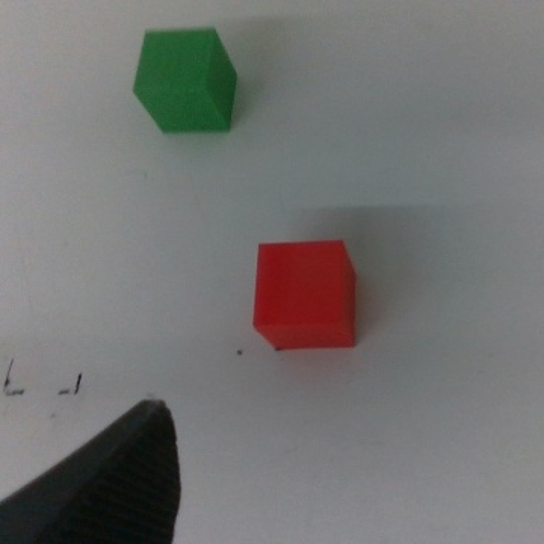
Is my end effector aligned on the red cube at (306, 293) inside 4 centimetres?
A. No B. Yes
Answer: A.
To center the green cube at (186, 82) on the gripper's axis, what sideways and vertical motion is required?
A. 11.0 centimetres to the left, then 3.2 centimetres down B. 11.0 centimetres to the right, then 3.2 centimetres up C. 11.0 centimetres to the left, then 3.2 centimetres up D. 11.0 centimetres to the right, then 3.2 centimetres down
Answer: C.
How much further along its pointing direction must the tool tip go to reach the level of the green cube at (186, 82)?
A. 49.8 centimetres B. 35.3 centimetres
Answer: B.
